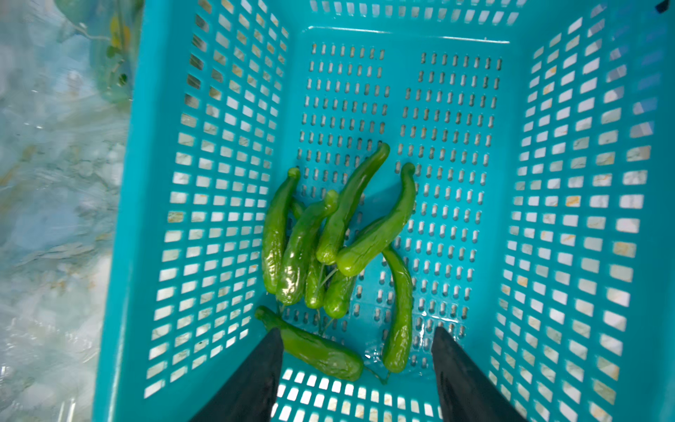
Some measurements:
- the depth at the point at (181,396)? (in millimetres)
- Maybe 151 millimeters.
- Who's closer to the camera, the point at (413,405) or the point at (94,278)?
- Pretty sure it's the point at (413,405).
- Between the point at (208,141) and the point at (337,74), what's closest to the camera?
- The point at (208,141).
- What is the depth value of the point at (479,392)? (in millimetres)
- Roughly 60 millimeters from the viewpoint.
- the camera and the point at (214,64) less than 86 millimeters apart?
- No
